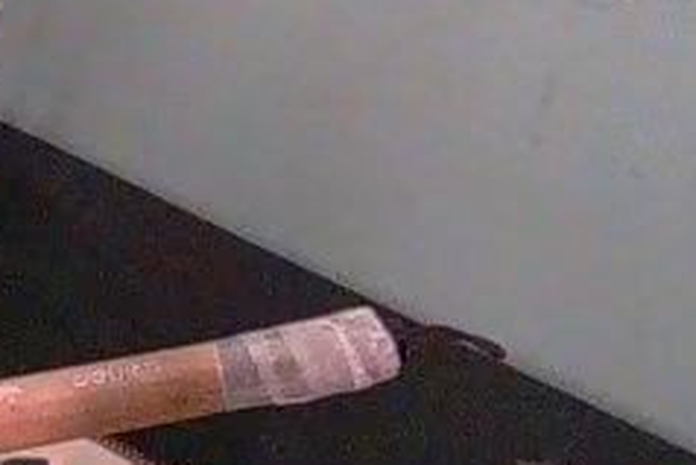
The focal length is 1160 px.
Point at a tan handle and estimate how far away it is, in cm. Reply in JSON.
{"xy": [115, 387], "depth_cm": 16.8}
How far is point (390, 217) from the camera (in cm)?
46.9
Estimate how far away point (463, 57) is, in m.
0.437
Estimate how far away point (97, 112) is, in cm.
48.9
